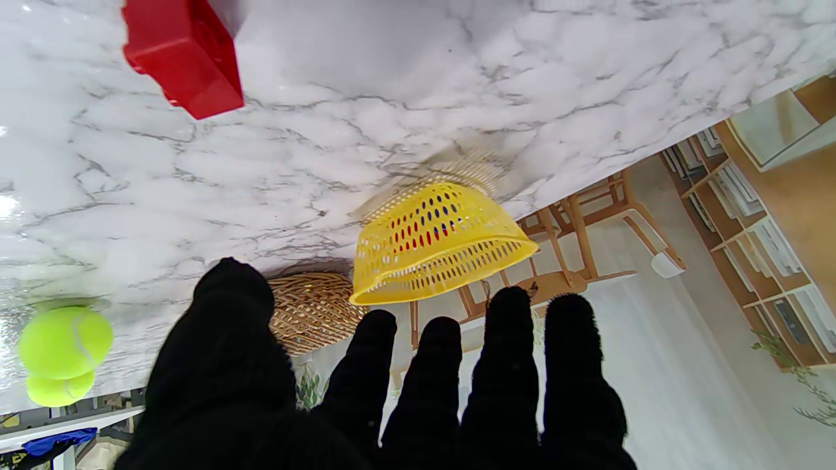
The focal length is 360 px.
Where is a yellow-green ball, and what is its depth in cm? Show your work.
Location: (65, 341)
Opposite edges: (65, 307), (65, 378)
Span in the image = 378 − 307 = 71 px
Physical span ≈ 6.2 cm
Distance from the camera = focal length × physical span / span in the image = 360 × 6.2 / 71 = 31.4 cm
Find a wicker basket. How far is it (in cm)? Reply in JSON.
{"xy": [315, 318], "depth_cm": 39.9}
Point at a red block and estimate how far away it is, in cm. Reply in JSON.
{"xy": [178, 49], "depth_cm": 10.4}
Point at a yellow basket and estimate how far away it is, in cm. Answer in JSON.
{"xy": [442, 239], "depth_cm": 26.5}
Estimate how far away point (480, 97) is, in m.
0.22
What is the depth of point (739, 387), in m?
0.57
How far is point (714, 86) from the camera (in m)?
0.29
